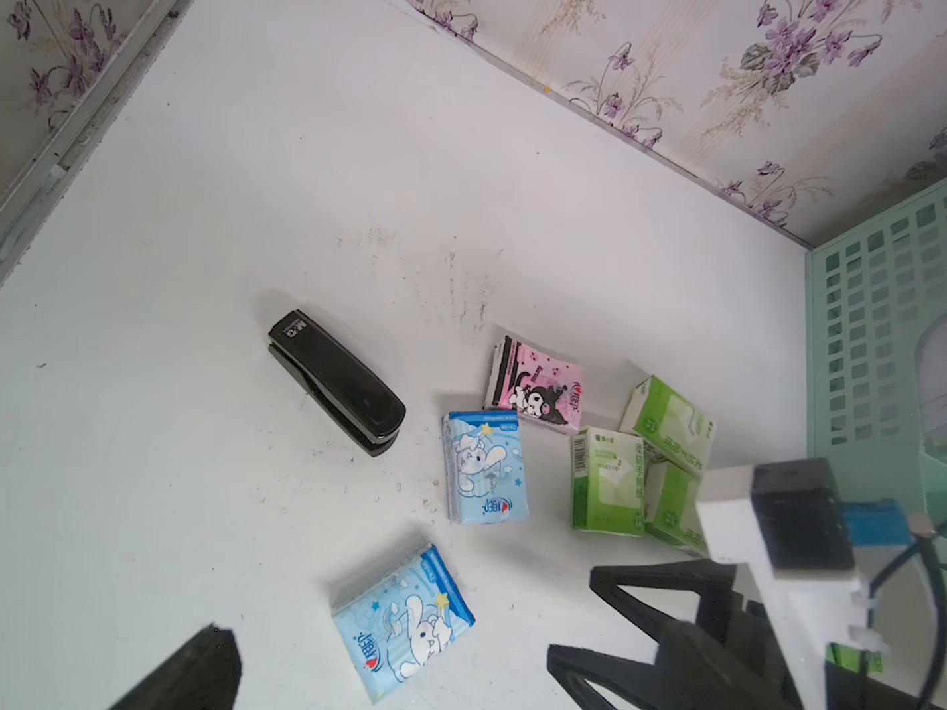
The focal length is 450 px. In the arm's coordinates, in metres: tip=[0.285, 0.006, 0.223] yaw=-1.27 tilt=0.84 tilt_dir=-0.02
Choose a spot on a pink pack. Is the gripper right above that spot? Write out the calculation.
Pink pack: pixel (535, 383)
Going straight down, the gripper lands at: (341, 579)
Error right in the picture ≈ 0.133 m
Error up in the picture ≈ 0.129 m
Picture right, in the arm's axes = (cos(yaw), sin(yaw)) = (cos(-1.27), sin(-1.27)) = (0.296, -0.955)
Picture up, in the arm's axes = (-sin(yaw), cos(yaw)) = (0.955, 0.296)
Move = error right × picture right + error up × picture up = 0.133 × (0.296, -0.955) + 0.129 × (0.955, 0.296) = (0.163, -0.089) m
New position = tip + move = (0.285, 0.006) + (0.163, -0.089) = (0.448, -0.083) m
Distance to move = √(0.163² + (-0.089)²) = 0.186 m
Lined up (within 0.02 m)? 0.186 ≥ 0.02, so no
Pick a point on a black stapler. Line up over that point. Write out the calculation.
Black stapler: pixel (367, 410)
Going straight down, the gripper lands at: (341, 579)
Error right in the picture ≈ 0.005 m
Error up in the picture ≈ 0.094 m
Picture right, in the arm's axes = (cos(yaw), sin(yaw)) = (cos(-1.27), sin(-1.27)) = (0.296, -0.955)
Picture up, in the arm's axes = (-sin(yaw), cos(yaw)) = (0.955, 0.296)
Move = error right × picture right + error up × picture up = 0.005 × (0.296, -0.955) + 0.094 × (0.955, 0.296) = (0.091, 0.023) m
New position = tip + move = (0.285, 0.006) + (0.091, 0.023) = (0.376, 0.029) m
Distance to move = √(0.091² + 0.023²) = 0.094 m
Lined up already (within 0.02 m)? 0.094 ≥ 0.02, so no
